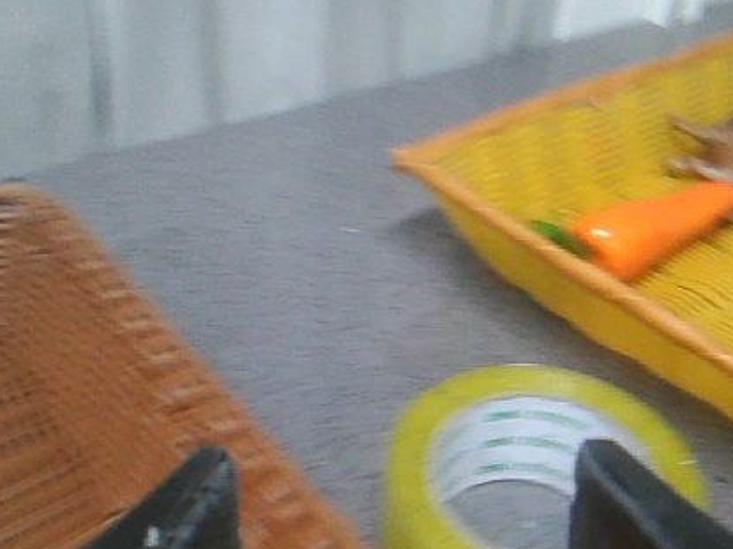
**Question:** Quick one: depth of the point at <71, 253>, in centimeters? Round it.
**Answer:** Around 37 centimeters.

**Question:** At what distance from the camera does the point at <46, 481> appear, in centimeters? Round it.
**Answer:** I'd say 34 centimeters.

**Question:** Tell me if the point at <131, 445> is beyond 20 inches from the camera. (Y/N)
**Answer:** N

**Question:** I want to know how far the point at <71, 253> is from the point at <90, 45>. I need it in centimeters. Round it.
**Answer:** 21 centimeters

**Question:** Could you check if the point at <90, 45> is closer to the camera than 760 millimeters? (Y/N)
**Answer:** Y

